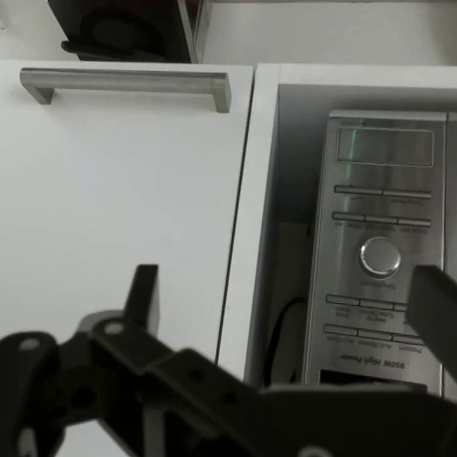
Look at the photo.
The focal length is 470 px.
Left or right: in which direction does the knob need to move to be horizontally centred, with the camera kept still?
left
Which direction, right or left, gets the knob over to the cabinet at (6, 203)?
left
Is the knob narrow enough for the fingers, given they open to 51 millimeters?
yep
